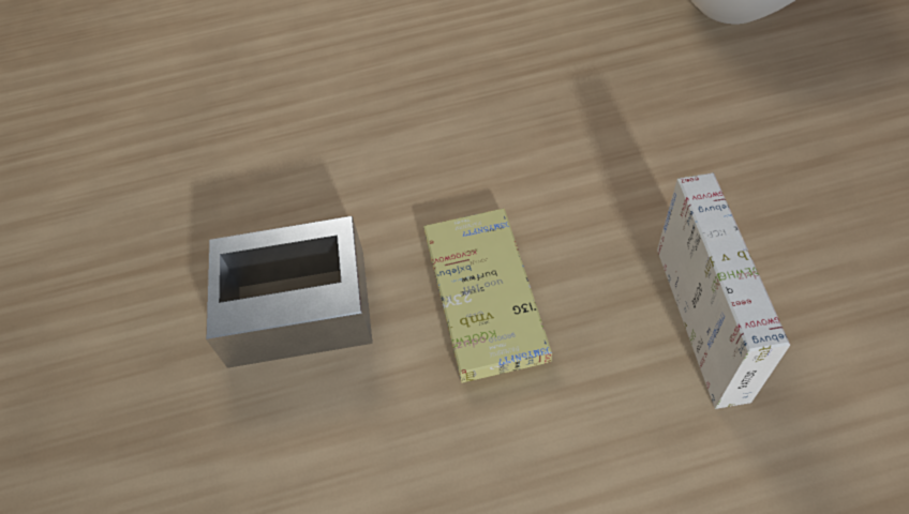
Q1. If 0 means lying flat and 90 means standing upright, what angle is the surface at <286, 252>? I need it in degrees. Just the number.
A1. 90

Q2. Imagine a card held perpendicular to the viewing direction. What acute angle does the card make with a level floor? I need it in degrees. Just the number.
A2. 33

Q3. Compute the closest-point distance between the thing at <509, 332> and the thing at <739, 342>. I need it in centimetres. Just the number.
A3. 6.0

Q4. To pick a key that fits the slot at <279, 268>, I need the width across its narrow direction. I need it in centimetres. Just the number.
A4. 2.5

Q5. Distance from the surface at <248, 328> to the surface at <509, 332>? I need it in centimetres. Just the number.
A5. 10.7

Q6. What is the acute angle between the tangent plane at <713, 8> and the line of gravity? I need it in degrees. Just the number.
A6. 34

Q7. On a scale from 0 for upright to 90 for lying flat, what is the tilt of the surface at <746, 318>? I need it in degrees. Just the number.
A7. 90

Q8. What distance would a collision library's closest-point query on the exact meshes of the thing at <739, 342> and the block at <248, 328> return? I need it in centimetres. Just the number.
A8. 13.4

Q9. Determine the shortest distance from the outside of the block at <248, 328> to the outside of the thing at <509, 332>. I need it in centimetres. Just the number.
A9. 3.0

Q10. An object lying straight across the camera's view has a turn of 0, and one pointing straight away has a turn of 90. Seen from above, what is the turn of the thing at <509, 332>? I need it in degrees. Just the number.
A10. 77

